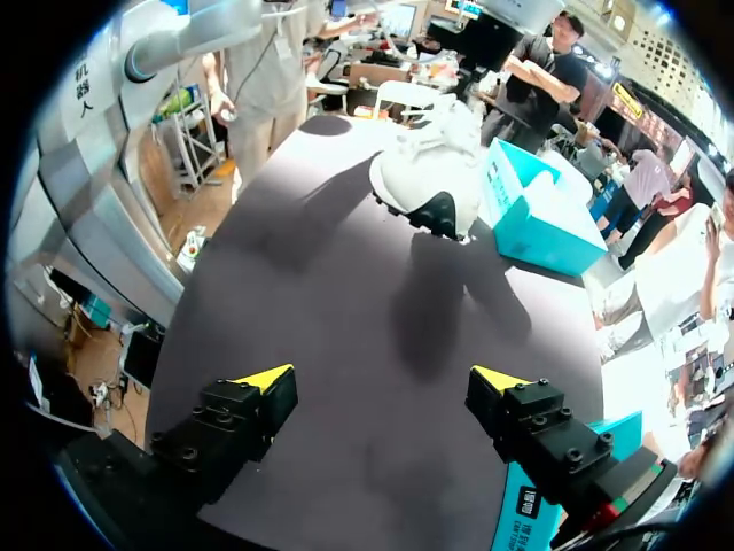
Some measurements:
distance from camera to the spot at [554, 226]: 41 centimeters
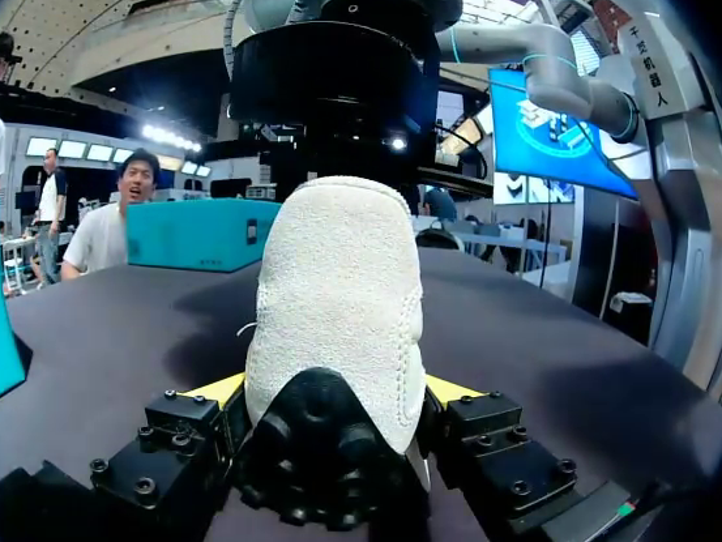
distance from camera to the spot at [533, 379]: 19 centimeters
